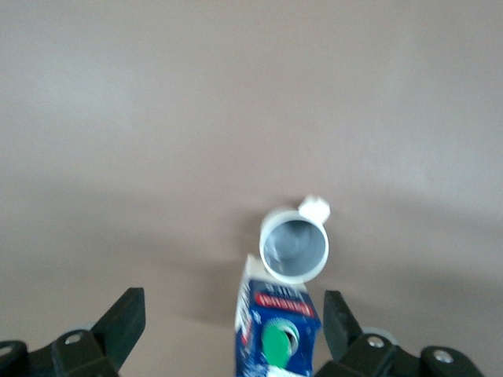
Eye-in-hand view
pixel of the milk = x=275, y=330
pixel of the cup = x=293, y=251
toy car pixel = Not in frame.
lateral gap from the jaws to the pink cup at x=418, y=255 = Not in frame.
